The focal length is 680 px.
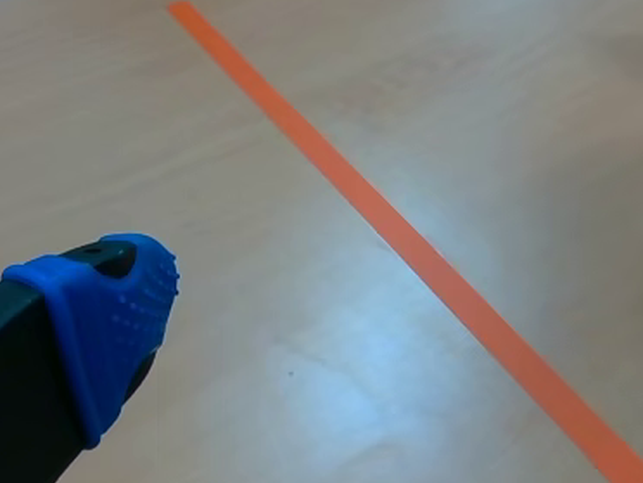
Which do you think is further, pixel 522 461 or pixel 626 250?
pixel 626 250

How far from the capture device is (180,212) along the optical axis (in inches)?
16.06

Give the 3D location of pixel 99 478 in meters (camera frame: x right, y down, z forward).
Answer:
(-0.098, 0.105, 0.311)

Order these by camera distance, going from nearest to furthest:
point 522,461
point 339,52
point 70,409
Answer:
point 70,409 → point 522,461 → point 339,52

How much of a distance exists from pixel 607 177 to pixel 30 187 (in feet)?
1.167

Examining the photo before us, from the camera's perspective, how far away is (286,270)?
378 millimetres

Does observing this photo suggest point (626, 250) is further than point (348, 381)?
Yes

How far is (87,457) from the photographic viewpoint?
1.041 ft

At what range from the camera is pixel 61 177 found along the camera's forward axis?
0.431 meters

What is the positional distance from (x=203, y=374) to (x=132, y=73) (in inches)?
9.86

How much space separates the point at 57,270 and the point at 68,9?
522 millimetres

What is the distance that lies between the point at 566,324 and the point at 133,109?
310 mm

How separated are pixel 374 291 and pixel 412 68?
19.8 cm

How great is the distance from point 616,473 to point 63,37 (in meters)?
0.474

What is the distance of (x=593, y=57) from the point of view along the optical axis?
19.31 inches

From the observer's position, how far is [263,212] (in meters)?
0.405

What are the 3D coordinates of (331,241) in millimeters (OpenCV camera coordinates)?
(6, 0, 390)

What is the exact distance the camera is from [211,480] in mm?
308

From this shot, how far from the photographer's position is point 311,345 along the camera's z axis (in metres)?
0.348

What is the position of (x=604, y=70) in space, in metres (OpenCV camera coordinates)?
(0.208, -0.126, 0.481)

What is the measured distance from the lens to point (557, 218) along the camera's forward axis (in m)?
0.393

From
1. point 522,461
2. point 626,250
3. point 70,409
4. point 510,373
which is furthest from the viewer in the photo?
point 626,250
